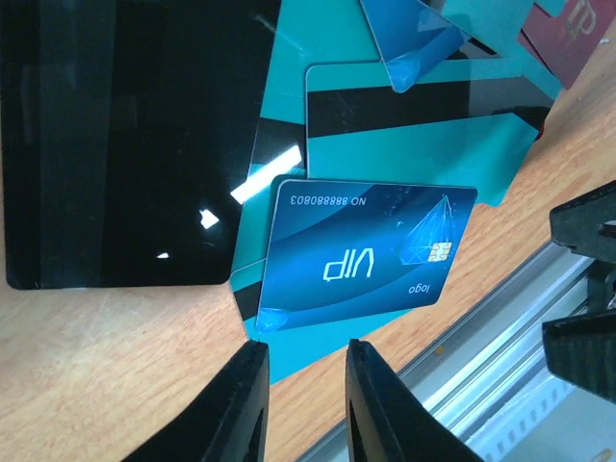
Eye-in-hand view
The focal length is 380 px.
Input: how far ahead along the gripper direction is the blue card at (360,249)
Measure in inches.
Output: 1.8 inches in the pointing direction.
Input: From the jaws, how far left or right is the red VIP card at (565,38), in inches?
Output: About 3.7 inches right.
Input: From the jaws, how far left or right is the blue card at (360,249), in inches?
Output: Maybe 0.7 inches right.
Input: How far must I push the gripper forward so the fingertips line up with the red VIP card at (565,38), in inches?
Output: Roughly 3.4 inches ahead of the tips.
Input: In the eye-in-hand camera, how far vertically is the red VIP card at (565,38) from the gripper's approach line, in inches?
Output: About 2.9 inches up.
